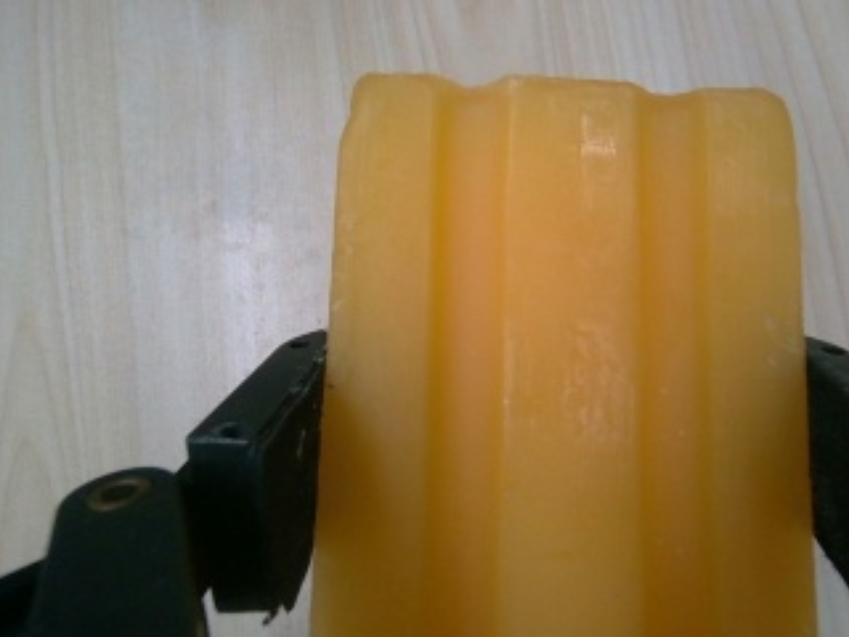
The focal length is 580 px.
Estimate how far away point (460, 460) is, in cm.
7.9
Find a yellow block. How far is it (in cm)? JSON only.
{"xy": [566, 489], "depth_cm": 7.8}
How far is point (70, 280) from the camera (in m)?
0.199
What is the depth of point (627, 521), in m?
0.078
